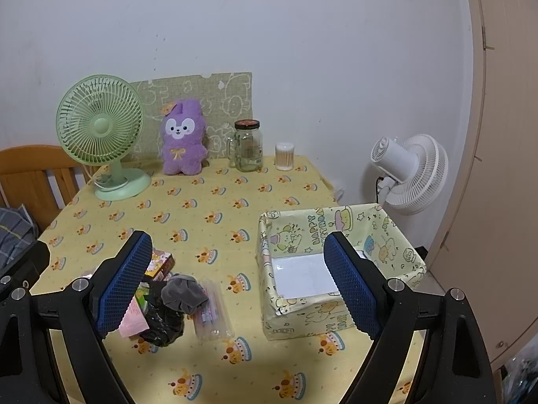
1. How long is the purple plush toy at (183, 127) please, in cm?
Approximately 22.3 centimetres.
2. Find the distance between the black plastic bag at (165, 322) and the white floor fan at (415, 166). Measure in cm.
Approximately 79.3 centimetres.
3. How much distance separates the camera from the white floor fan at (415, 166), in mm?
Approximately 631 millimetres.
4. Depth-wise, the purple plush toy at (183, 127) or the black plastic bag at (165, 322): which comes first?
The black plastic bag.
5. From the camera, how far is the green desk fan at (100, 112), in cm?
Approximately 46.3 centimetres.
